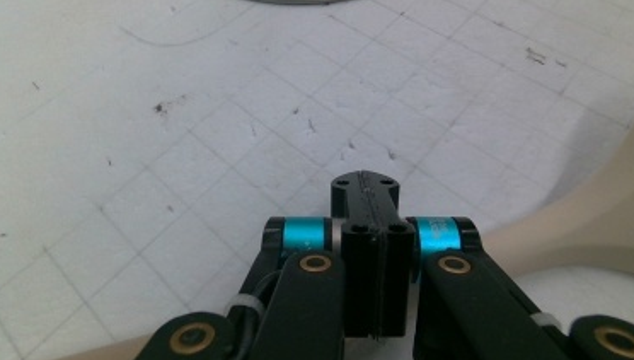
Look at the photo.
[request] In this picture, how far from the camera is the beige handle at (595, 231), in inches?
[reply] Roughly 3.5 in.
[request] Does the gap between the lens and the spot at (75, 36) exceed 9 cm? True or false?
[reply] True.
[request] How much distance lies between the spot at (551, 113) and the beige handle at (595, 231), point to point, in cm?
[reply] Roughly 5.5 cm.
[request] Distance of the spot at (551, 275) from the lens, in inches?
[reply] Roughly 3.5 in.
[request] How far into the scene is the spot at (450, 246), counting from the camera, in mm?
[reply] Roughly 77 mm.
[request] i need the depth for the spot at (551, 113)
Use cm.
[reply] Roughly 12.9 cm.
